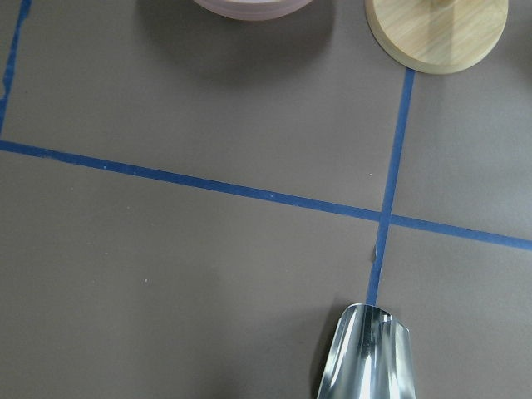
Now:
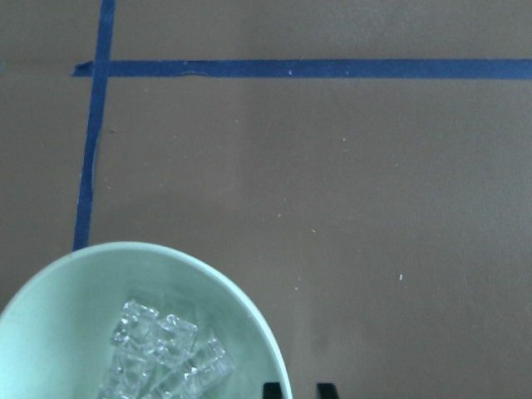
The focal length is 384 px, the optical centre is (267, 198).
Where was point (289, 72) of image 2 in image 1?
[104, 167]
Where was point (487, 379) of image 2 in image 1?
[178, 332]
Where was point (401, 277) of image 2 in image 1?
[146, 281]
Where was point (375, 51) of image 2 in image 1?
[150, 164]
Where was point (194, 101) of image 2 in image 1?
[48, 173]
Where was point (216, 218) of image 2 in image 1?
[53, 240]
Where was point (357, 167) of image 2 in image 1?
[132, 223]
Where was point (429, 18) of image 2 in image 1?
[179, 152]
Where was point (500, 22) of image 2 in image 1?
[212, 160]
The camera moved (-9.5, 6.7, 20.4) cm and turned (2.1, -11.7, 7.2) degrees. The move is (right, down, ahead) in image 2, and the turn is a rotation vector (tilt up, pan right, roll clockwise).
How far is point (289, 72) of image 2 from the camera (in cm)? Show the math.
Match in image 1: (104, 167)
Lens distortion: small
Corrected for the turn = (104, 167) rotated by (-2.1, 11.7, -7.2) degrees = (189, 197)
Disparity in y = 197 - 72 = 125 px
Pixels from centre = 197 - 198 = -1 px
Depth = (focal length * move down - pixels from centre * move ahead) / disparity = (384 * 6.7 - (-1) * 20.4) / 125 = (2572.8 - (-20.4)) / 125 = 2593.2 / 125 = 20.7 cm
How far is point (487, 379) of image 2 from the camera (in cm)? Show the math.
Match in image 1: (178, 332)
Lens distortion: small
Corrected for the turn = (178, 332) rotated by (-2.1, 11.7, -7.2) degrees = (275, 350)
Disparity in x = 275 - 487 = -212 px
Pixels from centre = 275 - 267 = 8 px
Depth = (focal length * move right - pixels from centre * move ahead) / disparity = (384 * (-9.5) - 8 * 20.4) / (-212) = (-3648 - 163.2) / (-212) = -3811.2 / (-212) = 18.0 cm
